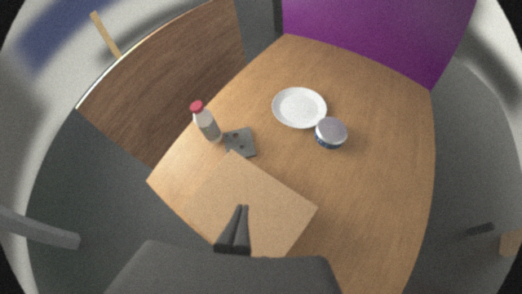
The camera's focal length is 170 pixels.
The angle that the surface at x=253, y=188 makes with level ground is 0 deg.
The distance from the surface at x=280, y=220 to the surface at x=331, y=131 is 247 millimetres.
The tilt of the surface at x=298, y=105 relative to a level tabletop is 0 deg.
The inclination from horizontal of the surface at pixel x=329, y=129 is 0 deg.
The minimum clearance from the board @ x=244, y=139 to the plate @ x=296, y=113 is 75 millimetres.
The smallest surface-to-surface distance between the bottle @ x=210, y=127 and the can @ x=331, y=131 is 250 millimetres.
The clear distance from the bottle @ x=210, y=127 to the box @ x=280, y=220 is 87 millimetres.
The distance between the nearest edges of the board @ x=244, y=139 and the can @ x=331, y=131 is 158 millimetres.
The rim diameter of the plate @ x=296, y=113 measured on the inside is 156 millimetres.
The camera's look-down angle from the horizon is 61 deg.
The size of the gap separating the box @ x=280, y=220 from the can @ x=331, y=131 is 152 millimetres.
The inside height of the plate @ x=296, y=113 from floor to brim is 10 millimetres.
